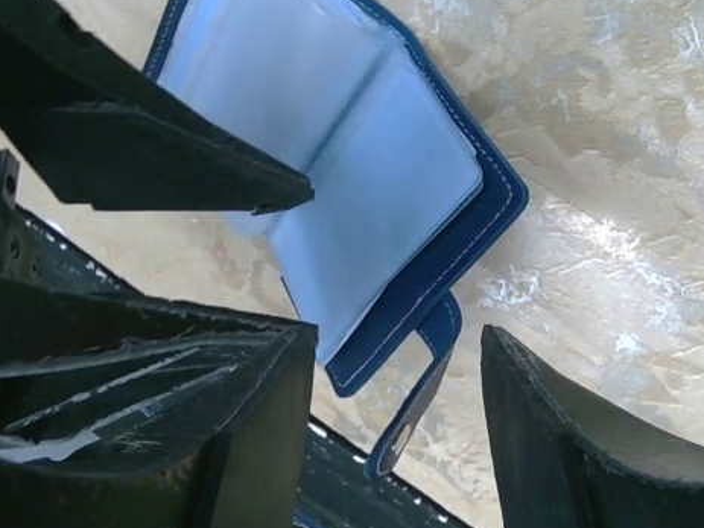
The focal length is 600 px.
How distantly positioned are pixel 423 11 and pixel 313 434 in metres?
0.195

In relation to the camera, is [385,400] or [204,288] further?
[204,288]

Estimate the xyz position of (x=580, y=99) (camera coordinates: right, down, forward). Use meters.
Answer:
(0.071, -0.051, 0.181)

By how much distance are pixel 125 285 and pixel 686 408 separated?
0.259 m

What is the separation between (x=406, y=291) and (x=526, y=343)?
6.7 centimetres

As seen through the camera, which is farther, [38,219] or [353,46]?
[38,219]

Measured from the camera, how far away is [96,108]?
0.483 ft

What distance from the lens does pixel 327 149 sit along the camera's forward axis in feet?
0.692

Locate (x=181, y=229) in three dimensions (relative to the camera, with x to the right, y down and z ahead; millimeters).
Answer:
(-77, -16, 278)

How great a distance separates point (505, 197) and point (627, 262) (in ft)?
0.213

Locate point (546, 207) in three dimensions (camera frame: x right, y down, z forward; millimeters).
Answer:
(66, -19, 199)

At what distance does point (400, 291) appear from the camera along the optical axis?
18.5cm

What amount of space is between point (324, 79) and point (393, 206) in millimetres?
53

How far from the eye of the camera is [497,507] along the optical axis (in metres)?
0.261

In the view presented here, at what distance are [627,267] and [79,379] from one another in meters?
0.167

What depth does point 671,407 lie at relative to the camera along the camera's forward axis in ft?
0.679

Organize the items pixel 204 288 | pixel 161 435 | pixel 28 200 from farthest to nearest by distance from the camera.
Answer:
pixel 28 200
pixel 204 288
pixel 161 435

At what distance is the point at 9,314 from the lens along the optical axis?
0.111 metres

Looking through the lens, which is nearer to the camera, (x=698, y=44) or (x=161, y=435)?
(x=161, y=435)

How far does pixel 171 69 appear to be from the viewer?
0.227 meters

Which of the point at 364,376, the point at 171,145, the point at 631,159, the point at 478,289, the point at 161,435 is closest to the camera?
the point at 161,435

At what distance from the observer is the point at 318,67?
0.202 m

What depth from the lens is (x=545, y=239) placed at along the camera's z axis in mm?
204
